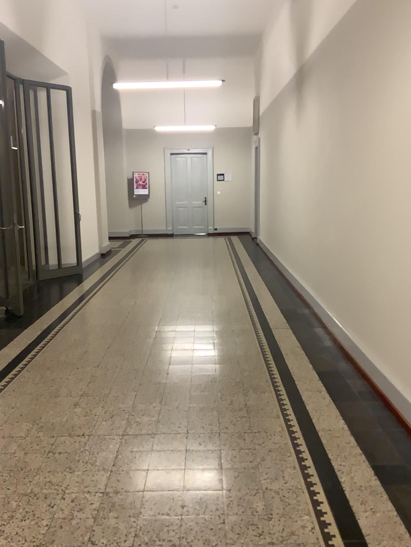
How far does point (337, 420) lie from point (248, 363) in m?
1.15

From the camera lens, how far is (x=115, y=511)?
2.51 m

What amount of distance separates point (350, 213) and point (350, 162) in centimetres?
45

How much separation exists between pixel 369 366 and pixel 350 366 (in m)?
0.29

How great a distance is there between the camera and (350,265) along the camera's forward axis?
15.2 feet

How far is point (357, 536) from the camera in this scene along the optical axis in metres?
2.32

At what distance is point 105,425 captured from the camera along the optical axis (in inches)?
133

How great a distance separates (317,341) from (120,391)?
80.3 inches

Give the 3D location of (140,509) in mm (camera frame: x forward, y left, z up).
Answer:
(2529, 309, -1121)

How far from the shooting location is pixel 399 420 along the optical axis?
334 centimetres

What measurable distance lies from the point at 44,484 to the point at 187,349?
219 cm

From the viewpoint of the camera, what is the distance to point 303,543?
2294 millimetres

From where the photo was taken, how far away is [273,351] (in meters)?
4.67

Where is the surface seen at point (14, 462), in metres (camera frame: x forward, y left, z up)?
(2.97, 1.07, -1.06)

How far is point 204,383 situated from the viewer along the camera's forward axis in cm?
403

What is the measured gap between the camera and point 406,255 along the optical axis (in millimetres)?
3212

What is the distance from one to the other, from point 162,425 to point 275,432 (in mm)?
718

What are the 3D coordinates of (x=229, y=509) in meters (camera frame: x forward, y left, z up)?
(2.53, -0.11, -1.12)
